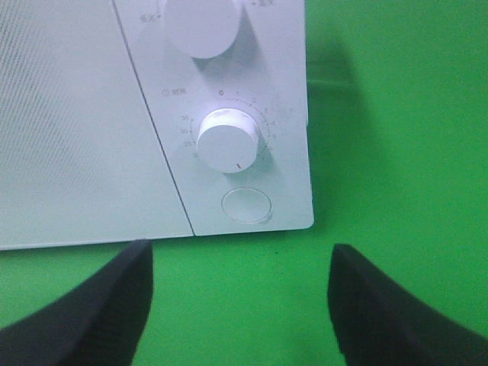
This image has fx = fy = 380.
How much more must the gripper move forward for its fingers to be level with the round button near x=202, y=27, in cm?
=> 9.1
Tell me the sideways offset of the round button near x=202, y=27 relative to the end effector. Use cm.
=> 1.8 left
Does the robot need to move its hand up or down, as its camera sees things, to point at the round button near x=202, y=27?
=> up
